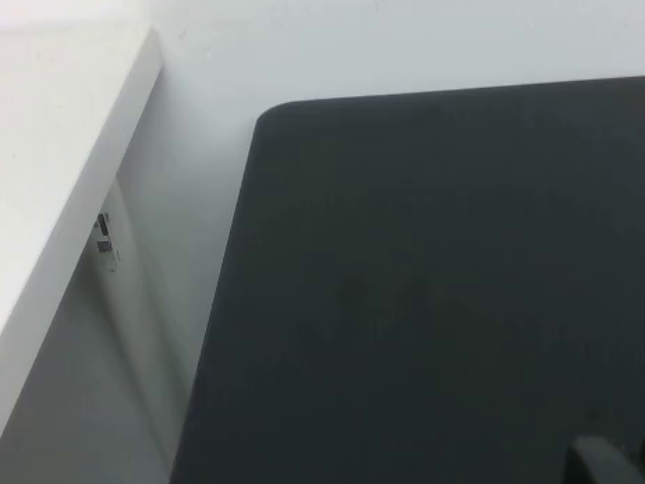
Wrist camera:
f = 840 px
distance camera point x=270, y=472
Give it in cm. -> 33.8 centimeters
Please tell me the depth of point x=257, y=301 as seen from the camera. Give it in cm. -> 41.3 centimeters
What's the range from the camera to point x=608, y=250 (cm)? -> 40.9 centimeters
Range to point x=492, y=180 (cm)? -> 46.0 centimeters
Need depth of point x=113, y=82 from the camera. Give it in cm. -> 51.3 centimeters
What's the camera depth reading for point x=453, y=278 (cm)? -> 40.7 centimeters
